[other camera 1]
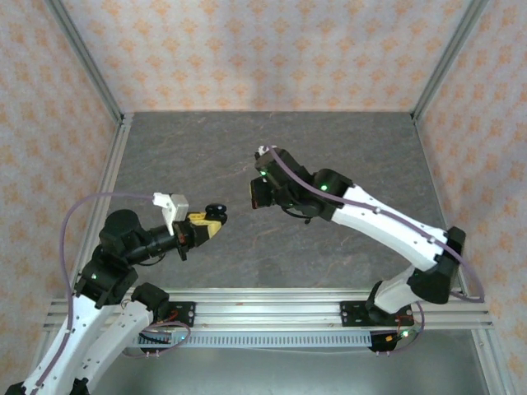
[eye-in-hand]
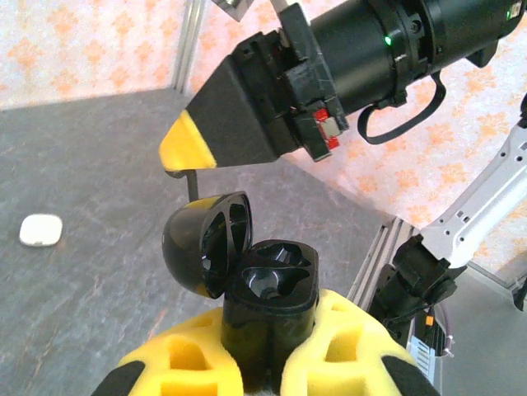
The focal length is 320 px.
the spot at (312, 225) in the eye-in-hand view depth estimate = 66.4 centimetres
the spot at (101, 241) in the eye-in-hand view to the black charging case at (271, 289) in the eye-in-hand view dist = 43.8 centimetres
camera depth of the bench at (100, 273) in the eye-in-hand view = 41.6 centimetres
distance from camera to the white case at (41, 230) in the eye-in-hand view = 41.5 centimetres
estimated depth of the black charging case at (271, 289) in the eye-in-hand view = 8.2 centimetres
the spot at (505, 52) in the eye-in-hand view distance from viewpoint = 59.8 centimetres
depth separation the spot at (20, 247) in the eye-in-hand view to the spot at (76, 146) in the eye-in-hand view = 19.2 centimetres
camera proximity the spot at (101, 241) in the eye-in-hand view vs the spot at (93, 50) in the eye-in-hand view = the spot at (101, 241) in the eye-in-hand view
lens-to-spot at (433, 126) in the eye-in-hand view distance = 70.1 centimetres
